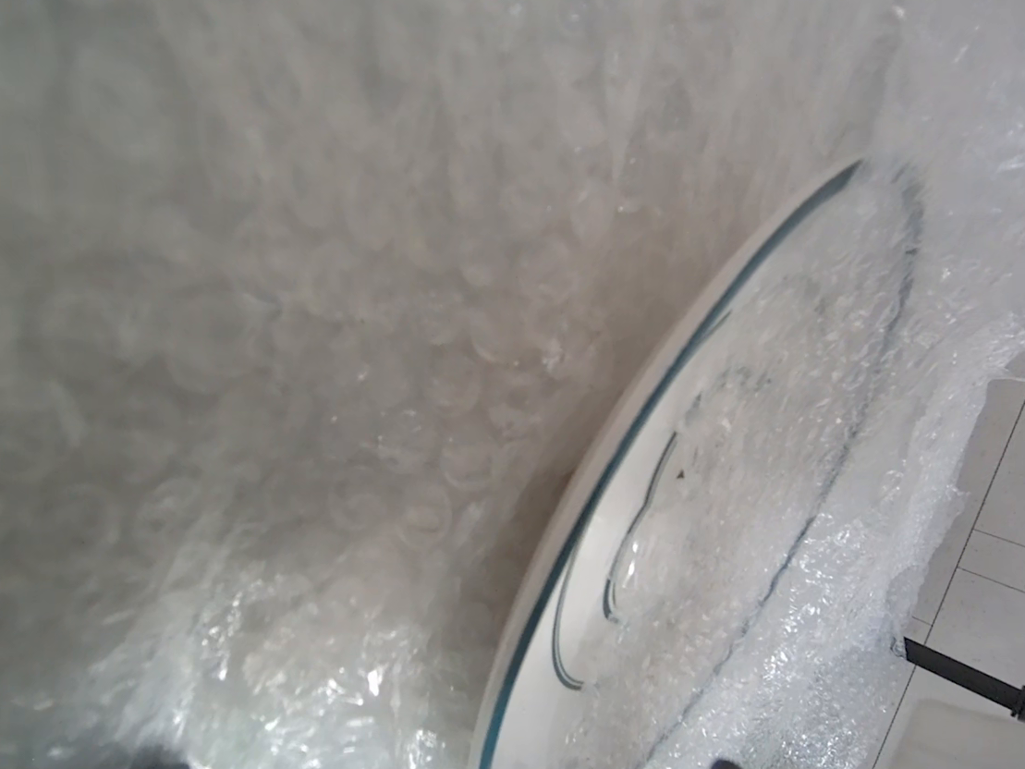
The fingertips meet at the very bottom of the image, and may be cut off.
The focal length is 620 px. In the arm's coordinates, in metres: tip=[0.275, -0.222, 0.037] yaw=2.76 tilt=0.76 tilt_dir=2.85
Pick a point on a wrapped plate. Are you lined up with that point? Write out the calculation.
Wrapped plate: at (687, 522)
Going straight down, the gripper lands at: (368, 680)
Offset right in the picture: about 0.098 m
Offset up in the picture: about -0.009 m (as if seen from straight overhead; perspective puts the point's pixel above the landing spot)
Picture right, in the arm's axes = (cos(yaw), sin(yaw)) = (cos(2.76), sin(2.76)) = (-0.928, 0.372)
Picture up, in the arm's axes = (-sin(yaw), cos(yaw)) = (-0.372, -0.928)
Move = offset right * picture right + offset up * picture up = 0.098 * (-0.928, 0.372) + (-0.009) * (-0.372, -0.928) = (-0.088, 0.045) m
New position = tip + move = (0.275, -0.222) + (-0.088, 0.045) = (0.187, -0.177) m
Length of the move = sqrt((-0.088)^2 + 0.045^2) = 0.099 m
Lined up (within 0.02 m)? 0.099 >= 0.02, so no
